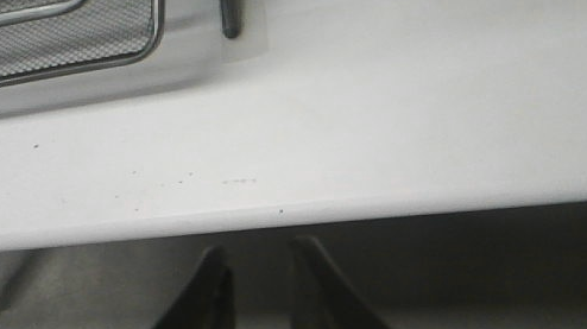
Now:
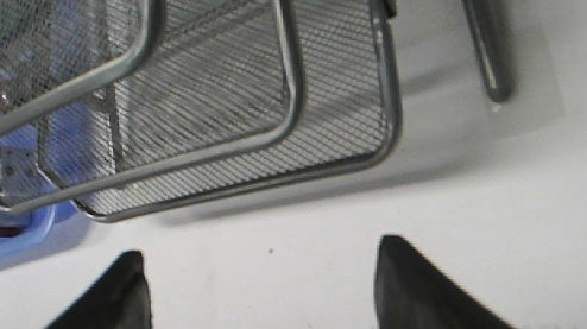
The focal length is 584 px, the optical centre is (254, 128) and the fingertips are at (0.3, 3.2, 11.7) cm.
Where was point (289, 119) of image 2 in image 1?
out of view
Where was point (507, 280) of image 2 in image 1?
[217, 154]
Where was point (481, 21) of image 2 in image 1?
out of view
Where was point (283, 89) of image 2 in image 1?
out of view
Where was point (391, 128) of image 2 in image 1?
[155, 32]
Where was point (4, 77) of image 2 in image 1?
out of view
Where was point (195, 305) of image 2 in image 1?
out of view
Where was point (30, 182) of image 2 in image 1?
out of view
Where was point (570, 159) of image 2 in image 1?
[268, 77]
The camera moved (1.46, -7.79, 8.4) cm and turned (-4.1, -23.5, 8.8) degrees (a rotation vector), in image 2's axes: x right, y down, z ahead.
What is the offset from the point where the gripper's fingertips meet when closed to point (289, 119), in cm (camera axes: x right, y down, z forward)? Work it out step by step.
Match in image 1: out of view, so can't triangulate
Depth ≈ 18.7 cm
Right of the camera = (x - centre x) · depth / focal length = (289 - 254) · 18.7 / 584 = 1.1 cm
Down from the camera = (y - centre y) · depth / focal length = (119 - 128) · 18.7 / 584 = -0.3 cm
From the fingertips = (right, down, depth) - fingertips = (1.1, -0.3, 18.7) - (0.3, 3.2, 11.7) = (0.8, -3.5, 7.0) cm
Between the fingers? no
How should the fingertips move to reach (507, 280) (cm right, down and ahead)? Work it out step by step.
Match in image 1: (217, 154)
Lens distortion: small
Without the rotation = (217, 154) rotated by (4.1, 23.5, -8.8) degrees = (466, 98)
Parallax in y = 98 - 280 = -182 px
Pixels from centre = 98 - 128 = -30 px
Depth = (focal length · move down - pixels from centre · move ahead) / parallax = (584 · (-7.79) - (-30) · 8.4) / (-182) = (-4549.36 - (-252)) / (-182) = -4297.36 / (-182) = 23.6 cm
Right of the camera = (x - centre x) · depth / focal length = (507 - 254) · 23.6 / 584 = 10.2 cm
Down from the camera = (y - centre y) · depth / focal length = (280 - 128) · 23.6 / 584 = 6.1 cm
From the fingertips = (right, down, depth) - fingertips = (10.2, 6.1, 23.6) - (0.3, 3.2, 11.7) = (9.9, 2.9, 11.9) cm
Between the fingers? no
